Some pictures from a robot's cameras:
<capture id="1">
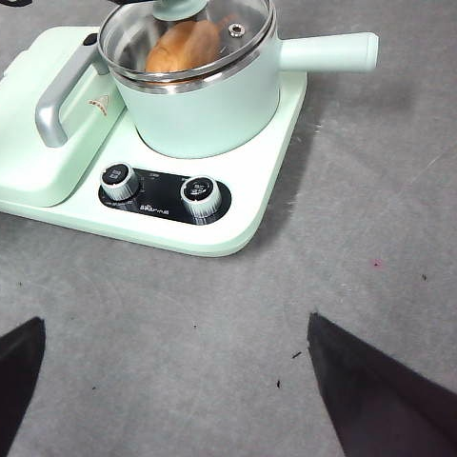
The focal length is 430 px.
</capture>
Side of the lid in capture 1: left.
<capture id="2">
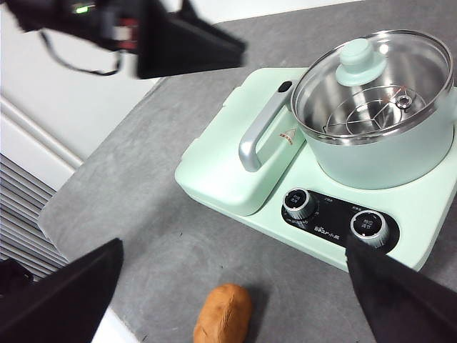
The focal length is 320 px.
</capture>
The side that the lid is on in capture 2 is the right.
